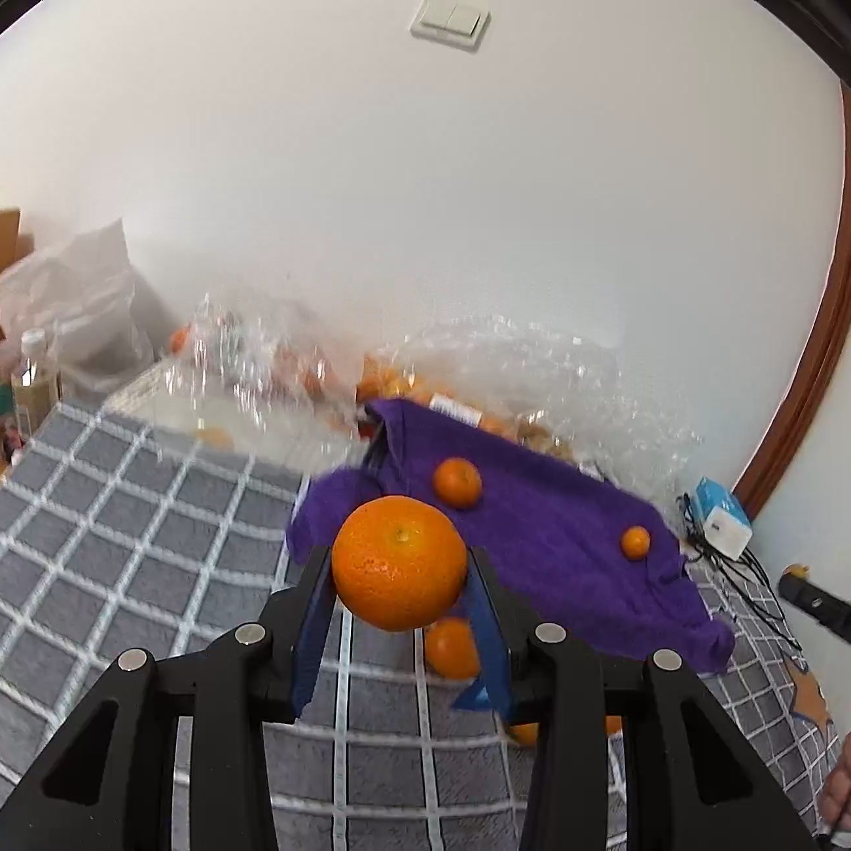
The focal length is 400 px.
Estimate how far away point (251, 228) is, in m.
0.43
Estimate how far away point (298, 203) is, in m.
0.42
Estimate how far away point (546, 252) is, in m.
0.44
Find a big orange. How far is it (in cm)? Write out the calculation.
Pixel: (399, 556)
Endpoints: (337, 536), (460, 591)
Span in pixels = √((460 - 337)² + (591 - 536)²) = 135 px
Real span ≈ 3.7 cm
Distance from the camera = focal length · real span / span in pixels = 400 · 3.7 / 135 = 11.0 cm
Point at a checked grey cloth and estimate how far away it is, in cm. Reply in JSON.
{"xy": [123, 536], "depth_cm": 19.0}
